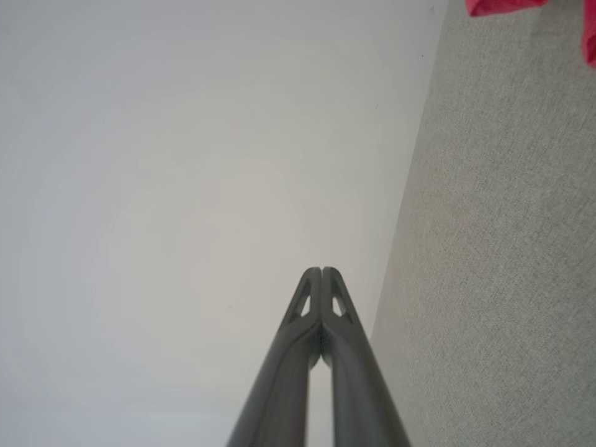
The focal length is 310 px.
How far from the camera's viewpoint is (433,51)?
1.611 feet

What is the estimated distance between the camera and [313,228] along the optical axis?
2.154ft

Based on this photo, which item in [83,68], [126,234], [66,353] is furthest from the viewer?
[66,353]

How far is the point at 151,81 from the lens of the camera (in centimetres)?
51.5

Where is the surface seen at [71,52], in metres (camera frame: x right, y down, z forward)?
(-0.357, -0.270, 0.492)

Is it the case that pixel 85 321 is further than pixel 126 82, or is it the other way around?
pixel 85 321

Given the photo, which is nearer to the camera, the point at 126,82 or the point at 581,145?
the point at 581,145

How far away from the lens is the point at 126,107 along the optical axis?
53.4 centimetres

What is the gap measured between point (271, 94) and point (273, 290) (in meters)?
0.43

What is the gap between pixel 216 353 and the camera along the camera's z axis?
2.715ft

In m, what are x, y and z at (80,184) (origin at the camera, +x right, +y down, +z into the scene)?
(-0.408, -0.075, 0.598)

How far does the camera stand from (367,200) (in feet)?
2.06

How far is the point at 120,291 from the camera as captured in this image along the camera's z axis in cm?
72.3

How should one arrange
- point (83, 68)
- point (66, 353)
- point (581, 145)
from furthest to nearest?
point (66, 353), point (83, 68), point (581, 145)

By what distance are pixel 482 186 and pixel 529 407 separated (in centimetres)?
13.9

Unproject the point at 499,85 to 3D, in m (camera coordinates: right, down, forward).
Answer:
(0.134, -0.092, 0.193)

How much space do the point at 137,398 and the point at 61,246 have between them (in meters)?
0.53

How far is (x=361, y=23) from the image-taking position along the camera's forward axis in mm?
481

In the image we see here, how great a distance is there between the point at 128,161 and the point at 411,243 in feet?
1.69

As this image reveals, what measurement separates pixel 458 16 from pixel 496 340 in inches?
10.94

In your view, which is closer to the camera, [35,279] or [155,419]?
[35,279]

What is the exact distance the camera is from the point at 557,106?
0.14m

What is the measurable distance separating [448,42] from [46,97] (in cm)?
61.5
